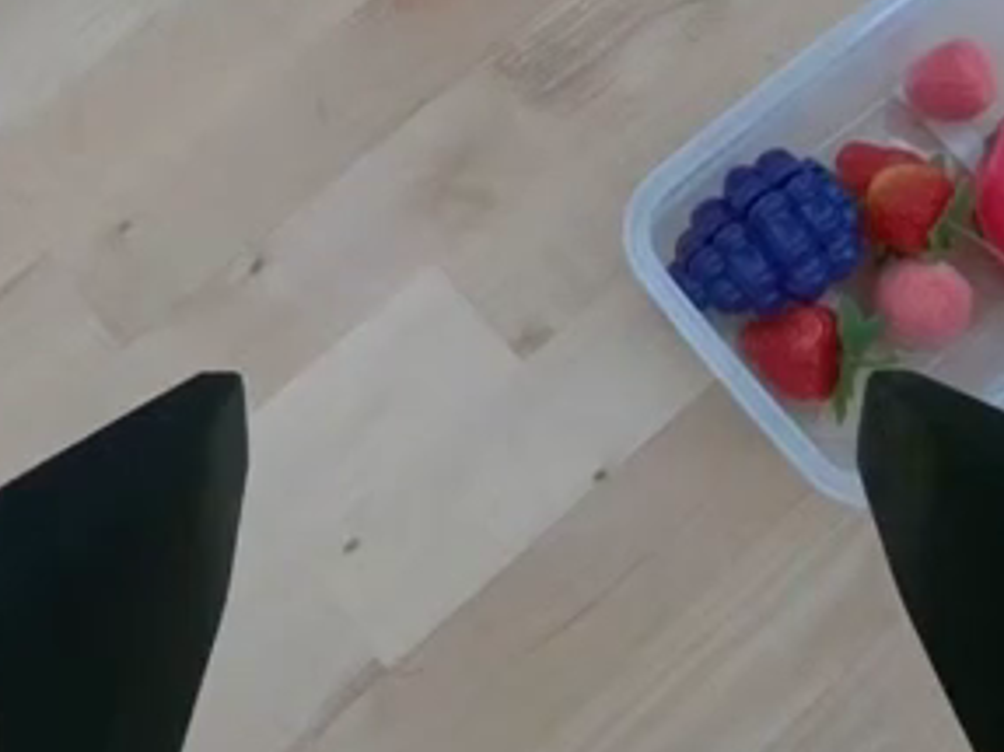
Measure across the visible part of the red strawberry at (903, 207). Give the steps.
True span ≈ 2.8 cm
Endpoints: (885, 248), (923, 165)
Apparent span = √((923 - 885)² + (248 - 165)²) = 91 px
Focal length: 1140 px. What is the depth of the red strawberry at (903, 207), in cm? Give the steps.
Depth = focal length · true span / apparent span = 1140 · 2.8 / 91 = 35.1 cm
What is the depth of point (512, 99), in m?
0.414
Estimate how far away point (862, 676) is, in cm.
35.4
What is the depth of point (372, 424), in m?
0.383
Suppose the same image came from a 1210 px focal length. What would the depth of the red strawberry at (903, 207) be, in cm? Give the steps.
Depth = focal length · true span / apparent span = 1210 · 2.8 / 91 = 37.2 cm
